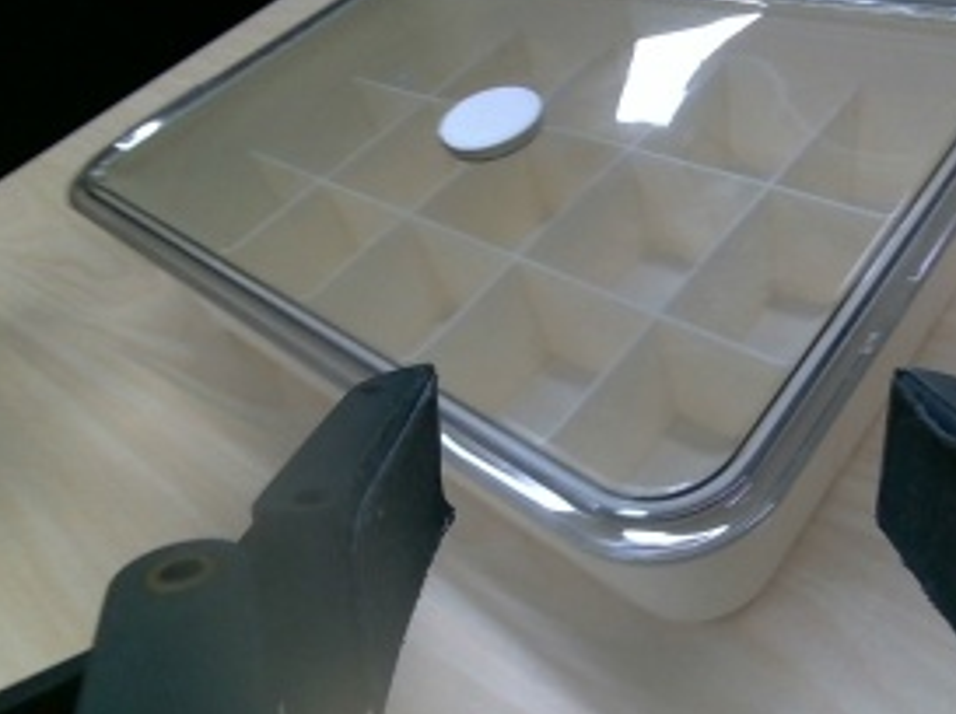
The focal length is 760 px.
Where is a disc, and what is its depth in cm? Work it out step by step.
Pixel: (492, 120)
Edge pixels: (443, 139), (543, 106)
Apparent span = √((543 − 443)² + (139 − 106)²) = 105 px
True span ≈ 3.4 cm
Depth = focal length × true span / apparent span = 760 × 3.4 / 105 = 24.6 cm
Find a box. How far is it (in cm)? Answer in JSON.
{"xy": [677, 544], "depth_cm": 14.1}
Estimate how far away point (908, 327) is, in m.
0.221
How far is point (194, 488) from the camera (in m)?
0.283
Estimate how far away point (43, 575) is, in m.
0.273
